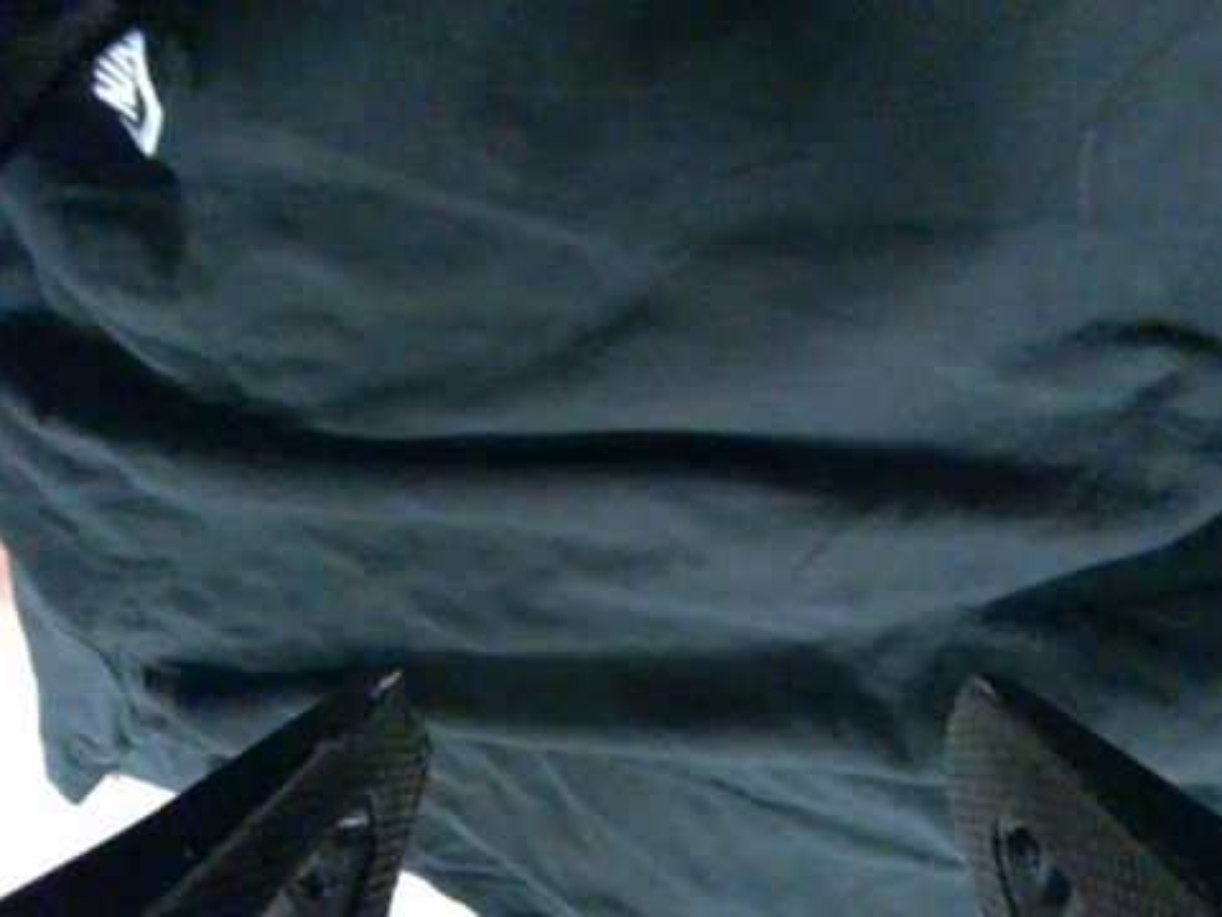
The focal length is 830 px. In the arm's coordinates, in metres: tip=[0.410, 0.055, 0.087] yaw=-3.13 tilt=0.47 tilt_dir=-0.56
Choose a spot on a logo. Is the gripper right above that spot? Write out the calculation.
Logo: at (126, 90)
Spot straight below the gripper: (857, 542)
Gap right in the image: about -0.211 m
Gap up in the image: about 0.110 m
Image right, in the arm's axes = (cos(yaw), sin(yaw)) = (cos(-3.13), sin(-3.13)) = (-1.000, -0.012)
Image up, in the arm's axes = (-sin(yaw), cos(yaw)) = (0.012, -1.000)
Move = gap right * image right + gap up * image up = -0.211 * (-1.000, -0.012) + 0.110 * (0.012, -1.000) = (0.212, -0.107) m
Target = tip + move = (0.410, 0.055) + (0.212, -0.107) = (0.622, -0.052) m
Distance to move = sqrt(0.212^2 + (-0.107)^2) = 0.237 m
Lined up (within 0.02 m)? 0.237 >= 0.02, so no
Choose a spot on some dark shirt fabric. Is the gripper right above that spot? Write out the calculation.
Dark shirt fabric: at (698, 370)
Spot straight below the gripper: (857, 542)
Gap right in the image: about -0.038 m
Gap up in the image: about 0.036 m
Image right, in the arm's axes = (cos(yaw), sin(yaw)) = (cos(-3.13), sin(-3.13)) = (-1.000, -0.012)
Image up, in the arm's axes = (-sin(yaw), cos(yaw)) = (0.012, -1.000)
Move = gap right * image right + gap up * image up = -0.038 * (-1.000, -0.012) + 0.036 * (0.012, -1.000) = (0.038, -0.036) m
Target = tip + move = (0.410, 0.055) + (0.038, -0.036) = (0.448, 0.019) m
Distance to move = sqrt(0.038^2 + (-0.036)^2) = 0.052 m
Lined up (within 0.02 m)? 0.052 >= 0.02, so no
